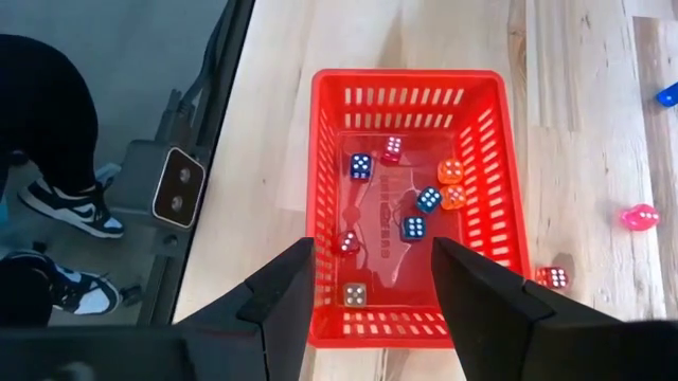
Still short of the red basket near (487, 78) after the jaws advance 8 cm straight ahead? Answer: Yes
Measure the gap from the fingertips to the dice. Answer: 12.4 cm
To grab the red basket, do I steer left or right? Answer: Right
